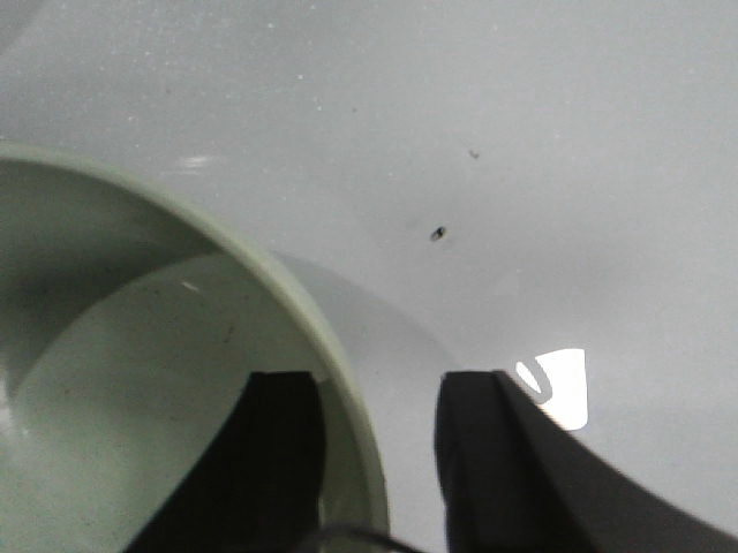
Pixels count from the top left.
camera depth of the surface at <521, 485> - 3.1 inches.
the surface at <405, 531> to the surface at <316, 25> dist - 5.6 inches.
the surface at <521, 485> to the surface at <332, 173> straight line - 3.8 inches.
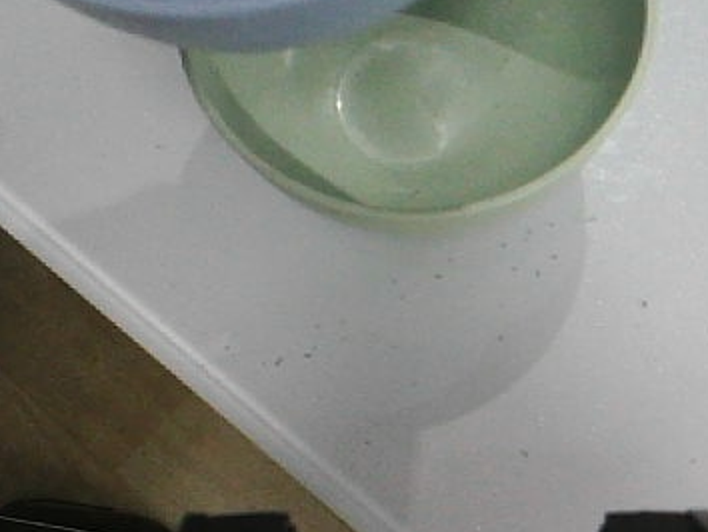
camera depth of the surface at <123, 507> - 46.0 inches.
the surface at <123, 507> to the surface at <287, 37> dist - 41.0 inches.
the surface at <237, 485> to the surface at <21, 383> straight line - 11.7 inches.
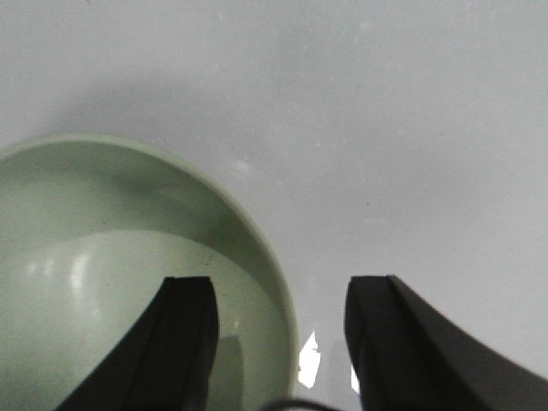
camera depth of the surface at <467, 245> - 7.1 inches.
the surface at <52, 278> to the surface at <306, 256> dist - 4.2 inches.
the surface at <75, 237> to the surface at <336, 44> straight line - 5.4 inches.
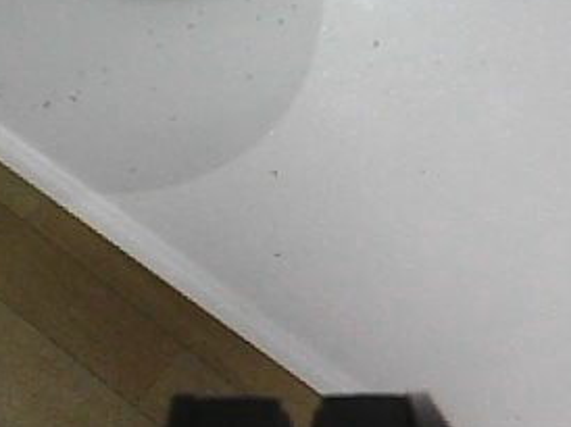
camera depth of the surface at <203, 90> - 13.9 inches.
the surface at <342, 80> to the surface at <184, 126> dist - 2.3 inches.
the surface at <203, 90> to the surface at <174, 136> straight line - 0.8 inches.
